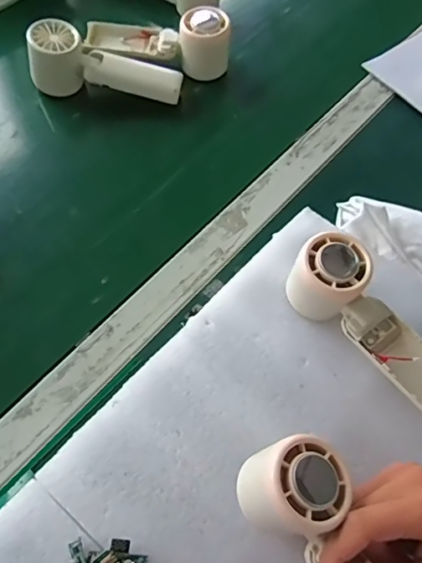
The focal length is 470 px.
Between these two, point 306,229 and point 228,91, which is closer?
point 306,229

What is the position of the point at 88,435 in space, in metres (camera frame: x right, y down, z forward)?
(-0.088, 0.110, 0.330)

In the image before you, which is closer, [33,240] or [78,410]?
[78,410]

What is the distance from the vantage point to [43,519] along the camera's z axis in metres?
0.30

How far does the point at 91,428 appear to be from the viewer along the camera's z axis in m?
0.33

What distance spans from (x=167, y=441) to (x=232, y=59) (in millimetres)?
484

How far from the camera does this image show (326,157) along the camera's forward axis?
1.720 ft

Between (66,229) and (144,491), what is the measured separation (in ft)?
0.83

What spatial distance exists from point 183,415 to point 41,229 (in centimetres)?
23.1

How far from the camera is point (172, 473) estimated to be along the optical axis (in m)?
0.32

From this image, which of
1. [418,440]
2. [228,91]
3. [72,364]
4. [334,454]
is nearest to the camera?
[334,454]

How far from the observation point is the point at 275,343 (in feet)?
1.26

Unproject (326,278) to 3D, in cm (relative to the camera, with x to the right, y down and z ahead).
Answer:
(8.6, -0.1, 35.9)

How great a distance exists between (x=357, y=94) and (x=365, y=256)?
0.29 metres

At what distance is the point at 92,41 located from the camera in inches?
22.59

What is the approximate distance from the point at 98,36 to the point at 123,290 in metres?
0.33

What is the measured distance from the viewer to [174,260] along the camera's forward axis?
45.0 cm

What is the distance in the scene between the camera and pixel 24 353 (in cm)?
40.1

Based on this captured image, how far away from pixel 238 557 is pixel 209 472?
5.6cm

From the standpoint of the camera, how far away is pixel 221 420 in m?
0.34

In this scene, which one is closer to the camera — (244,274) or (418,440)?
(418,440)

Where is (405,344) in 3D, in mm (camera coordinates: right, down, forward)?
(150, 50, 370)

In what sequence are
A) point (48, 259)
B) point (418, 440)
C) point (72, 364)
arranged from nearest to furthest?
1. point (418, 440)
2. point (72, 364)
3. point (48, 259)
